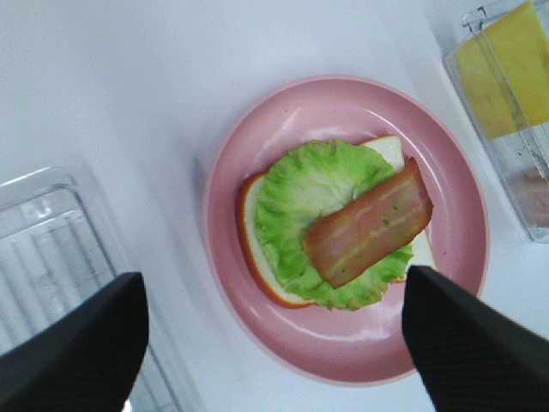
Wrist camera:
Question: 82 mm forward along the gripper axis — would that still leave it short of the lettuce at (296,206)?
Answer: yes

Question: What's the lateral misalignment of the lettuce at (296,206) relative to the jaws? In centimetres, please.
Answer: 1.8 cm right or so.

